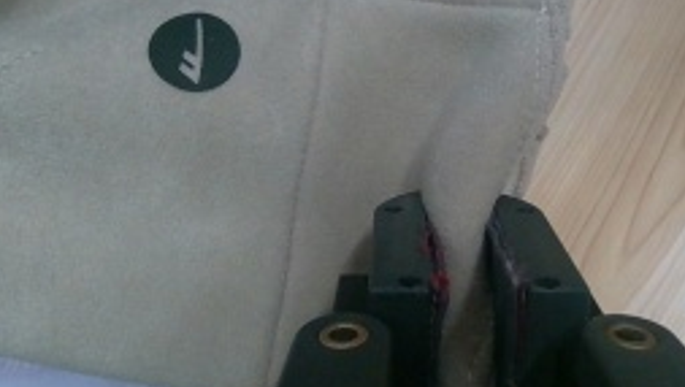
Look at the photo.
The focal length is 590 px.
Q: What is the true 3D distance from the spot at (564, 380) to the spot at (320, 250)?
A) 111 mm
B) 71 mm
C) 175 mm
D) 274 mm
A: B
Q: Report the point-to-point distance between the spot at (670, 174) and the spot at (602, 223).
A) 32 mm
B) 45 mm
A: A
Q: Say the depth of the spot at (670, 174).
A) 144 mm
B) 209 mm
A: B
Q: Give the depth of the spot at (66, 104) relative to the camera.
A) 73 mm
B) 108 mm
C) 235 mm
D) 159 mm
A: D
Q: The spot at (602, 223) — depth?
A) 296 mm
B) 590 mm
C) 418 mm
D) 210 mm
A: D
Q: What is the true 3D distance from the spot at (66, 104) to the spot at (588, 17)?
A) 200 mm
B) 292 mm
C) 425 mm
D) 137 mm
A: A
Q: From where the camera is, is the spot at (320, 250) the more distant one compared to the spot at (588, 17)?
A) Yes
B) No
A: B
Q: Which one's nearer, the spot at (33, 266) or the spot at (564, 380)?
A) the spot at (564, 380)
B) the spot at (33, 266)
A: A
